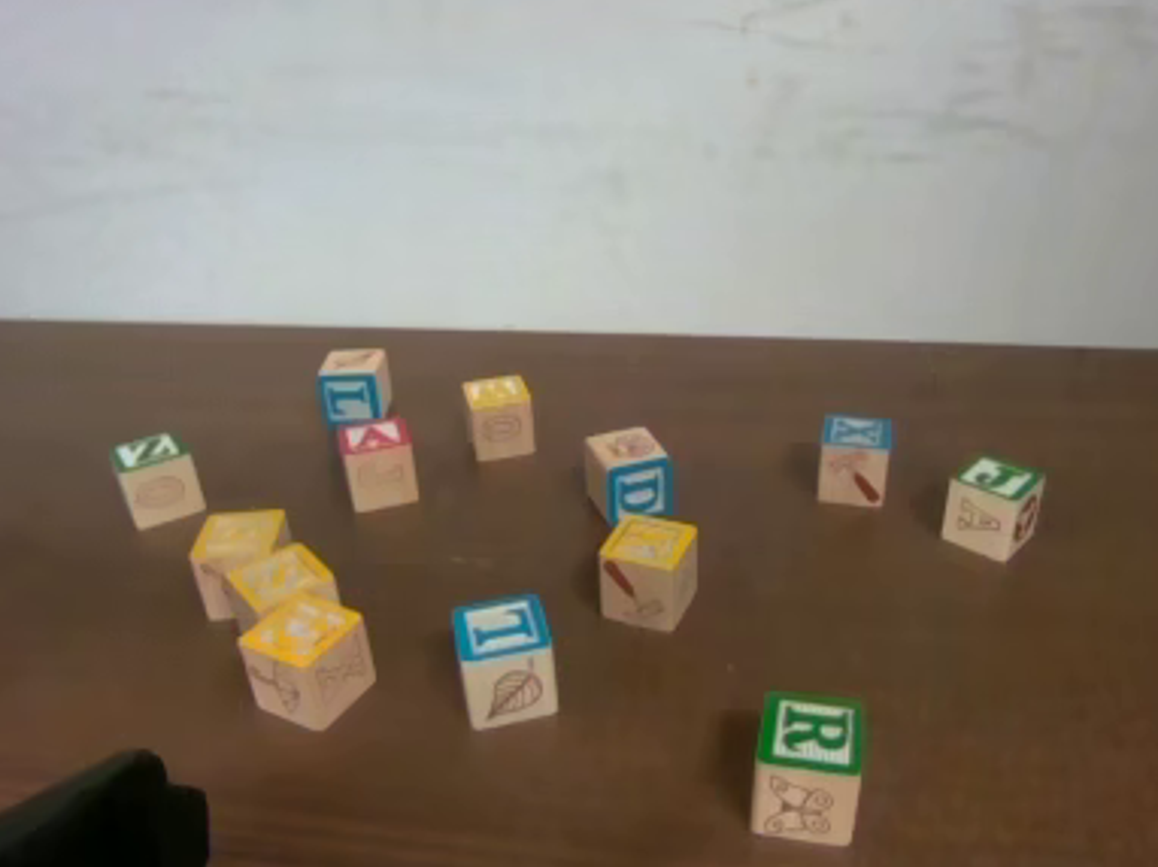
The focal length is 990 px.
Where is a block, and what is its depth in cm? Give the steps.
Position in the image: (810, 726)
Endpoints: (800, 838), (817, 697)
Size in the image = √((817 - 800)² + (838 - 697)²) = 142 px
Physical size ≈ 4.2 cm
Depth = focal length · physical size / size in the image = 990 · 4.2 / 142 = 29.3 cm
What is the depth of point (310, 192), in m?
0.618
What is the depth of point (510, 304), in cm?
64.4
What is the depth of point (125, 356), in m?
0.621
